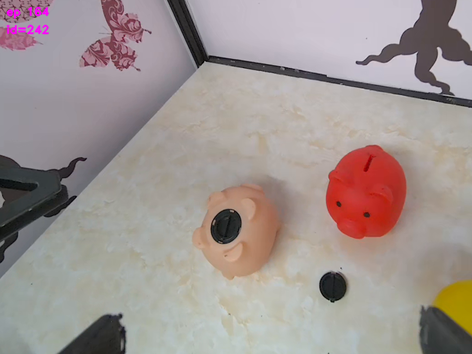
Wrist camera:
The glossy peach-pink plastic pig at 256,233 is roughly 10.3 cm across.
